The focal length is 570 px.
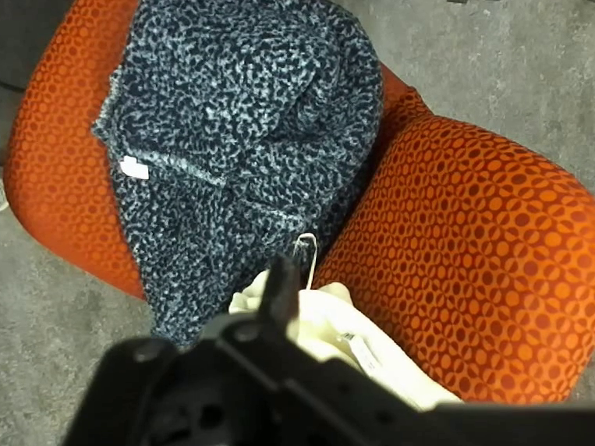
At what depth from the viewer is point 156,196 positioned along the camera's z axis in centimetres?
80.9

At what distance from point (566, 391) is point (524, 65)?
3.452ft

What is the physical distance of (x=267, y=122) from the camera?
2.254 ft

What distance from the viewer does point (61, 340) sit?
152.7 cm

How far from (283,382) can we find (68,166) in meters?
0.815

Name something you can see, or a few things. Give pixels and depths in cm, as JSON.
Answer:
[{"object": "speckled fabric", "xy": [253, 84], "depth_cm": 67.4}, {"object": "seat", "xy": [58, 143], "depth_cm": 82.8}]

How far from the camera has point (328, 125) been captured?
0.687 meters

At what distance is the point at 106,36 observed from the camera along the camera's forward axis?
780 mm

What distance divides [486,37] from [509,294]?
100.0cm

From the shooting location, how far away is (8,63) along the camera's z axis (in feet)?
4.112

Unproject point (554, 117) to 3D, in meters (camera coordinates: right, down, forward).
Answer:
(0.646, -0.265, 1.384)

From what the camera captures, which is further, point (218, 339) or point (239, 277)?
point (239, 277)

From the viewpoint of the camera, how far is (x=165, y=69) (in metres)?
0.697

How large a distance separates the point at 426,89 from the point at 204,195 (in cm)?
77.6

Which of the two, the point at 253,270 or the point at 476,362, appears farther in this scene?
the point at 253,270

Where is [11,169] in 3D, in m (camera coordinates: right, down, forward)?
(-0.408, -0.077, 0.850)

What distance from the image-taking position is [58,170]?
837 mm

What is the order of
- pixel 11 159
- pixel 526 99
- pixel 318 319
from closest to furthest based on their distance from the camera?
1. pixel 318 319
2. pixel 11 159
3. pixel 526 99
